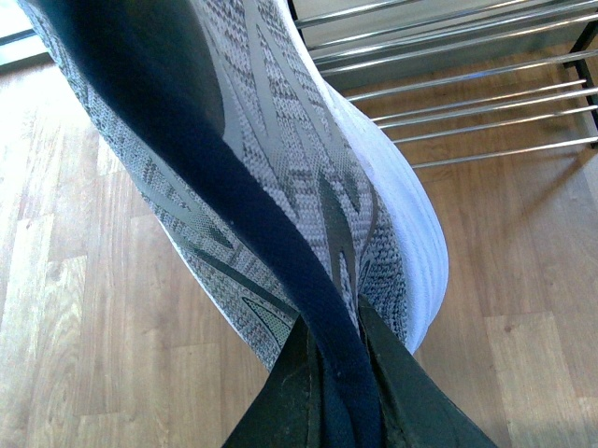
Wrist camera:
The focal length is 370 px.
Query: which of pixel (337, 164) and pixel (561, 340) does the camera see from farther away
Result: pixel (561, 340)
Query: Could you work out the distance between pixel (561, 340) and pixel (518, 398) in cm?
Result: ~10.3 centimeters
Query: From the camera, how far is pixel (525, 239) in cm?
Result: ~57.3 centimeters
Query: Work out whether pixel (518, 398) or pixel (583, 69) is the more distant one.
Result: pixel (583, 69)
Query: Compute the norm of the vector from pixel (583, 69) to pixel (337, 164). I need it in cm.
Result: ~73.8 centimeters
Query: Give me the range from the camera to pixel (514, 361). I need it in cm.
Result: ~53.2 centimeters
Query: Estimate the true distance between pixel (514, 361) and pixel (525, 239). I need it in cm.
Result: ~18.5 centimeters
